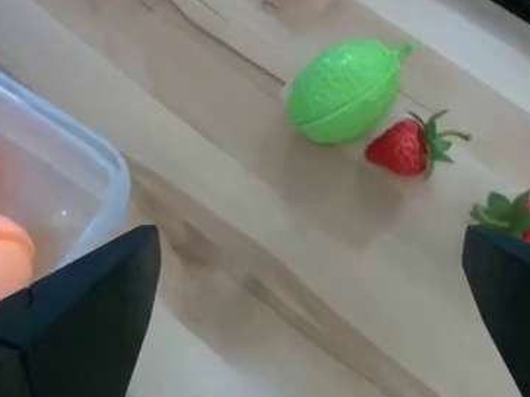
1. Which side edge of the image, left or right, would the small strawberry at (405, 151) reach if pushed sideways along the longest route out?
left
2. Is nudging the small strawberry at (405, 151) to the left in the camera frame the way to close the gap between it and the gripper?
yes
